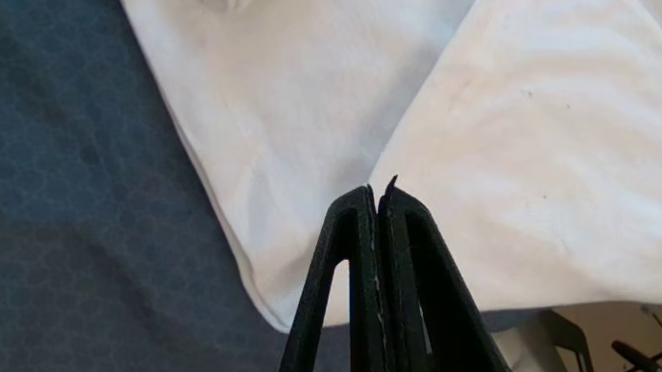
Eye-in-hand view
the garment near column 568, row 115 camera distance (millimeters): 274
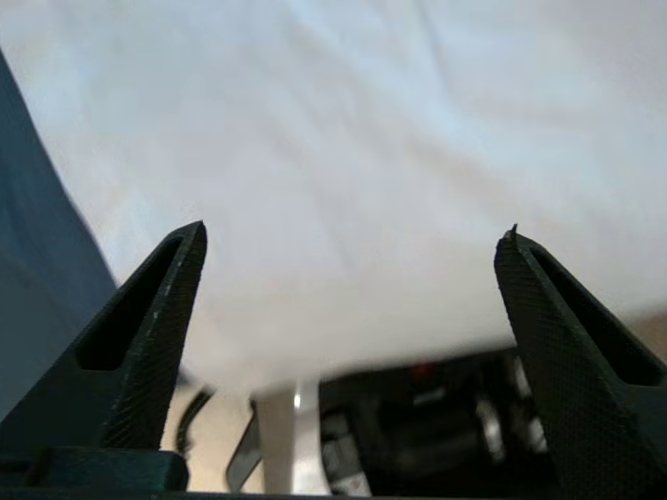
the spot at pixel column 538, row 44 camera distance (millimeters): 209
